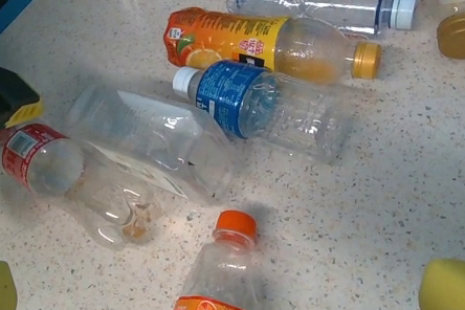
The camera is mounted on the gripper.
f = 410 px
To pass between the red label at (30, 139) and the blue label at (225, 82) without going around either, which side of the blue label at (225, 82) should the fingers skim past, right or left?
left
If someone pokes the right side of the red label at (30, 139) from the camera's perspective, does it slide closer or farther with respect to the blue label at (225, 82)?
farther
